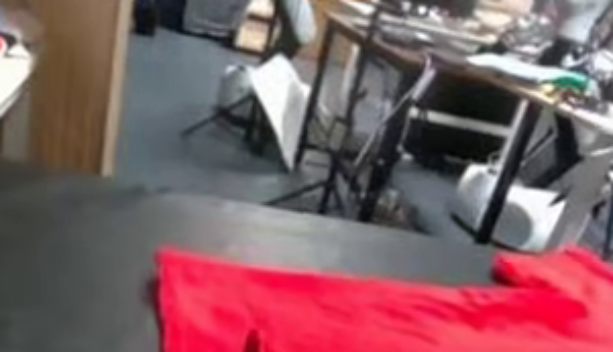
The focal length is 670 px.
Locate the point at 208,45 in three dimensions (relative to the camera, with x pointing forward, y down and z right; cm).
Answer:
(586.0, -111.2, -86.0)

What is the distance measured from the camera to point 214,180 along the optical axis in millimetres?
2925

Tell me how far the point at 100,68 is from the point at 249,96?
264.9 centimetres

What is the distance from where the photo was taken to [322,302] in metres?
0.484

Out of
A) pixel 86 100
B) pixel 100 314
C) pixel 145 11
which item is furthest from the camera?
pixel 145 11

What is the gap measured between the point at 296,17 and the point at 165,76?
113.6 cm

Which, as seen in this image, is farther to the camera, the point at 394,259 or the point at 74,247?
the point at 394,259

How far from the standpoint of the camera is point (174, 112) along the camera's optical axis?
3751 mm

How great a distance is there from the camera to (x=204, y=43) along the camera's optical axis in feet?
19.144

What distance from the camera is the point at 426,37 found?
283.4cm

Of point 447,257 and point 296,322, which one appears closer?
point 296,322

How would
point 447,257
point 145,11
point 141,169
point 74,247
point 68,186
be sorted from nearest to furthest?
point 74,247 < point 68,186 < point 447,257 < point 141,169 < point 145,11

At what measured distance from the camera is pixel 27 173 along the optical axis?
22.19 inches

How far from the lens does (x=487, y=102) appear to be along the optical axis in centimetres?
420.2

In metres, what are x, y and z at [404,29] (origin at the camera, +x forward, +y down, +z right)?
(2.983, -0.615, 0.404)

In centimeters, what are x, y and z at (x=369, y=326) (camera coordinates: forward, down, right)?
(46.9, 10.6, 4.3)

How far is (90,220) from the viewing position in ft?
1.690

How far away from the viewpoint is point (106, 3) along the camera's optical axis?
0.976 m

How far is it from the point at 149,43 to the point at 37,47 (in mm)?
4386

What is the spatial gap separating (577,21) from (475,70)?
100.2 centimetres

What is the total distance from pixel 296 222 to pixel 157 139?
108.66 inches

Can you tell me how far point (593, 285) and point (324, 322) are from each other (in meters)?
0.317

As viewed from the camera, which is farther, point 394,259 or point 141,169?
point 141,169
